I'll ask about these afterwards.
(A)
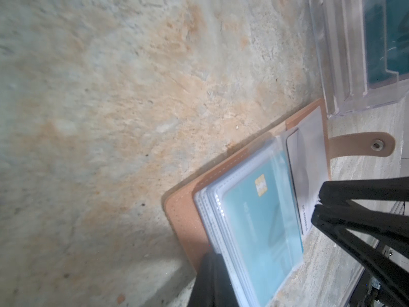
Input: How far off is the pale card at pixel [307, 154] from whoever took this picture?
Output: 14.3 cm
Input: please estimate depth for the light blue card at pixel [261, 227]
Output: 10.9 cm
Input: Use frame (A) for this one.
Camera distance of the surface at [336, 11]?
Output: 15.0 cm
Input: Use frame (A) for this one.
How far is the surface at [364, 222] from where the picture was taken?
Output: 10.1 cm
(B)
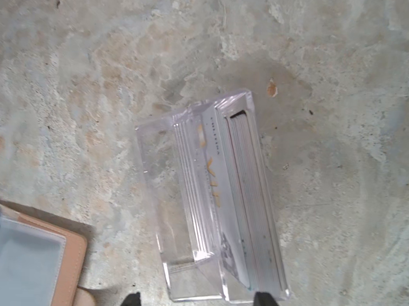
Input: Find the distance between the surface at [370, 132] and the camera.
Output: 19.7 cm
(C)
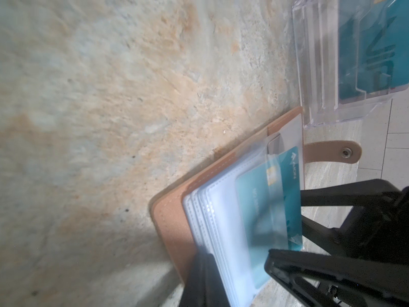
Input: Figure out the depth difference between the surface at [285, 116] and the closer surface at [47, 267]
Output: 9.3 cm
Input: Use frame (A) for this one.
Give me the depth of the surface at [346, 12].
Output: 15.5 cm
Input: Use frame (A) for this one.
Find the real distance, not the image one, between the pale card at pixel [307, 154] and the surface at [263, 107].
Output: 6.6 cm
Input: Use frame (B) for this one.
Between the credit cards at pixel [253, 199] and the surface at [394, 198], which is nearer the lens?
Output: the credit cards at pixel [253, 199]
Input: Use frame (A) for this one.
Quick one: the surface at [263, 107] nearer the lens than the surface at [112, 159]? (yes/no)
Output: no
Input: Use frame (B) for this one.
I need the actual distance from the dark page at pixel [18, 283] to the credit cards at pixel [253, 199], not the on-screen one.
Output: 20.8 cm
